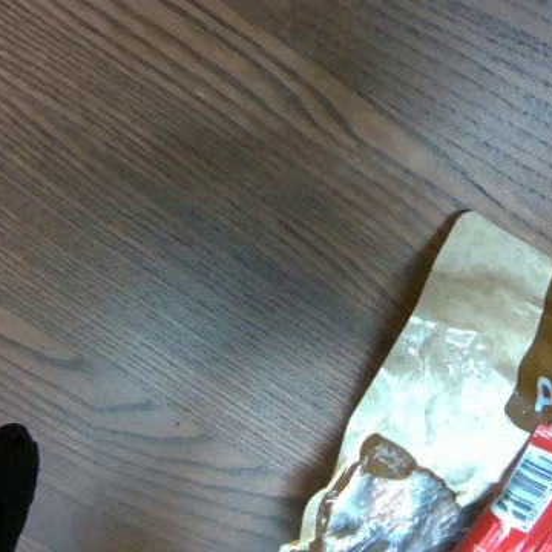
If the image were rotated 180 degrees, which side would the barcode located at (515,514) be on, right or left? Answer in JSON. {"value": "left"}
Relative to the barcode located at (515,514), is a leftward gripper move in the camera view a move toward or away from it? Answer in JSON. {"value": "away from"}
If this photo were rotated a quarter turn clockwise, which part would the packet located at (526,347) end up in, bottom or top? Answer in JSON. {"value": "bottom"}
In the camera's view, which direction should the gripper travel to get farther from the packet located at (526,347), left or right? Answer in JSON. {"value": "left"}
